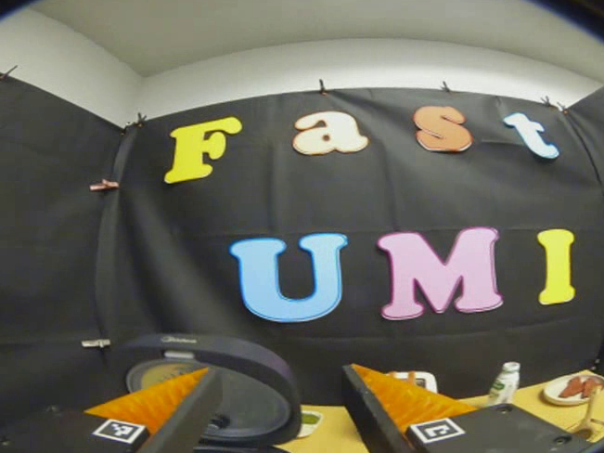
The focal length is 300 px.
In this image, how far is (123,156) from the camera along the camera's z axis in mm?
936

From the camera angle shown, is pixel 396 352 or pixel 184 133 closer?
pixel 396 352

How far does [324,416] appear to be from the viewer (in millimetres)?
632

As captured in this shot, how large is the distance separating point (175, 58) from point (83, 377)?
1.612 m

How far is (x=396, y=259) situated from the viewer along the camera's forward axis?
2.538ft

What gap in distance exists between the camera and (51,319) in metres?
0.631

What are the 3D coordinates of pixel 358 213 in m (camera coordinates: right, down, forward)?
(0.160, -0.042, 0.827)

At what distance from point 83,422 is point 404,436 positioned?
0.341 ft

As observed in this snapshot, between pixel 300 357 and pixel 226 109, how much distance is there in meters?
0.926

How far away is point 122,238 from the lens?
2.873 feet

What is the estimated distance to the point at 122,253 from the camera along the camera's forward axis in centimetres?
86.6

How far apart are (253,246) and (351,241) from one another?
273 mm

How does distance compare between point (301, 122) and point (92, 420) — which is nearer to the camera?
point (92, 420)

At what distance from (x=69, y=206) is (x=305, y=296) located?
85.8cm

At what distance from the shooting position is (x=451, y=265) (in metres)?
0.740

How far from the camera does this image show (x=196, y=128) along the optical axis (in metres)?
0.907

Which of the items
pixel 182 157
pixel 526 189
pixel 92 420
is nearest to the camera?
pixel 92 420

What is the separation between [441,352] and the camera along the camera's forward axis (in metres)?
0.678

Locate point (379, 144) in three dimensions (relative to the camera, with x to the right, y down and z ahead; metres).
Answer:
(0.233, -0.284, 0.844)

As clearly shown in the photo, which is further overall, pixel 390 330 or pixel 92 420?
pixel 390 330

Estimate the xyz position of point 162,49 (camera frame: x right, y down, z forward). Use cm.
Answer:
(-63.6, -99.4, 107.1)

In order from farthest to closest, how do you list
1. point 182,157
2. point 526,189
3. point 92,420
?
point 182,157
point 526,189
point 92,420

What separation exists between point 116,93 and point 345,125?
1157 mm
